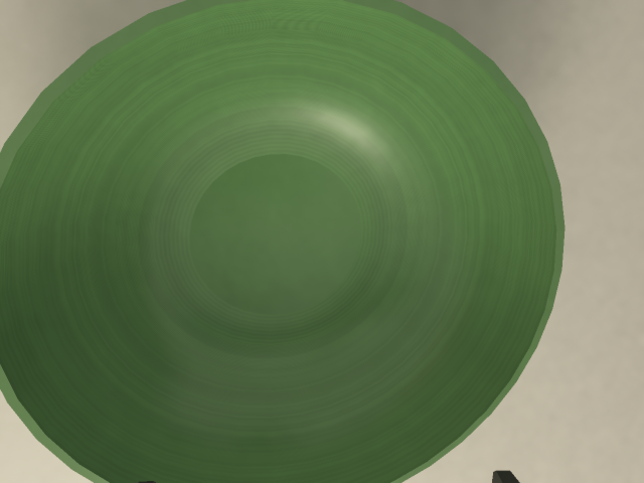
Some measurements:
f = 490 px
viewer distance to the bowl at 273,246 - 20.4 centimetres
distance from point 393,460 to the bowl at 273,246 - 9.9 centimetres
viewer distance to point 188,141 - 17.6 centimetres
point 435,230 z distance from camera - 20.3 centimetres
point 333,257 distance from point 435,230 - 4.5 centimetres
